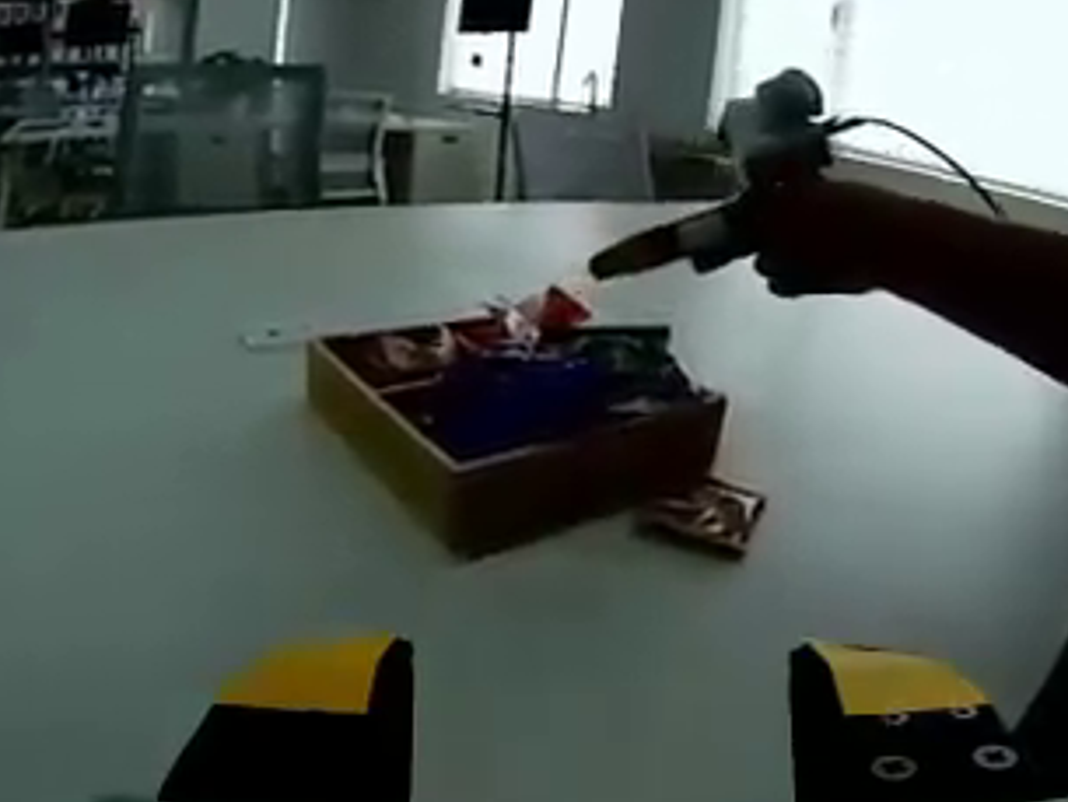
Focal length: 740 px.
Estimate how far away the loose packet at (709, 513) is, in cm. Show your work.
True size ≈ 5.4 cm
Opposite edges: (665, 499), (755, 529)
Apparent size = √((755 - 665)² + (529 - 499)²) = 95 px
Distance from the camera = focal length · true size / apparent size = 740 · 5.4 / 95 = 42.1 cm
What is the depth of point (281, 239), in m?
0.930
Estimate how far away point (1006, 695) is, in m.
0.261
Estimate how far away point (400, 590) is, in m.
0.312
